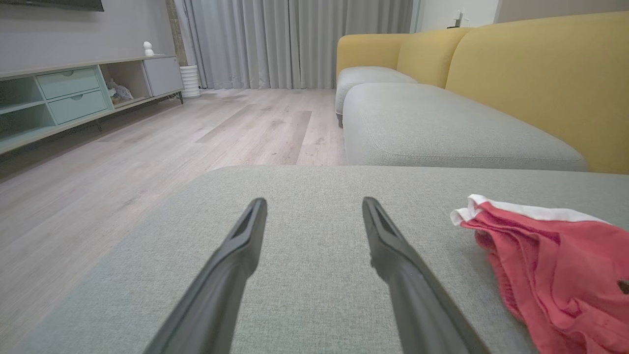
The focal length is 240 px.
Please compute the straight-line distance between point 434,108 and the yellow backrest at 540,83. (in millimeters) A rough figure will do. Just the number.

362

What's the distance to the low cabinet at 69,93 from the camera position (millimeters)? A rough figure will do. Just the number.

1439

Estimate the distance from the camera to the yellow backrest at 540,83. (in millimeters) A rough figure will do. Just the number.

766

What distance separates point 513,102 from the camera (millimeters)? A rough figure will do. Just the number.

892

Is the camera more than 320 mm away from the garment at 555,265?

no

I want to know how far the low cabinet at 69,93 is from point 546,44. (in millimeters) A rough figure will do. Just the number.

2430

